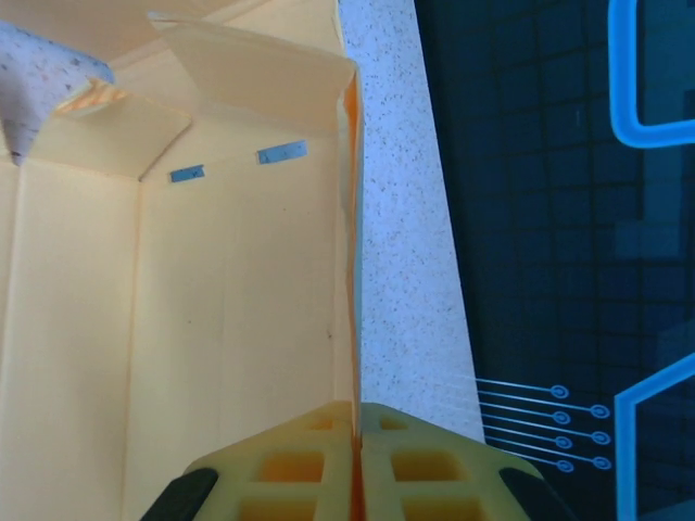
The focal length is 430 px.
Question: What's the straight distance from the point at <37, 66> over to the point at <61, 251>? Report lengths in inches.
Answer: Close to 2.5 in.

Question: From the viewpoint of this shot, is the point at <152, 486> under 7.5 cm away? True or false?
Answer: false

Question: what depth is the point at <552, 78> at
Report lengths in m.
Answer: 0.353 m, roughly.

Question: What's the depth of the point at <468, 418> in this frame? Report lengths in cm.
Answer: Approximately 48.3 cm.

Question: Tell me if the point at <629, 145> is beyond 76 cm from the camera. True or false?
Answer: false

